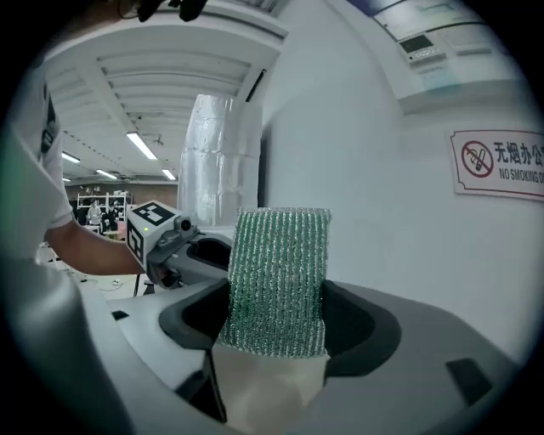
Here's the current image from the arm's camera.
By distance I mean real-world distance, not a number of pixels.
[INFO] point (263, 206) / point (332, 182) distance: 42.4 centimeters
[INFO] point (263, 206) z-depth: 69.3 centimeters
[INFO] point (332, 182) z-depth: 33.2 centimeters
[INFO] distance camera to point (253, 132): 57.4 centimeters
[INFO] camera-to-point (277, 146) distance: 58.7 centimeters
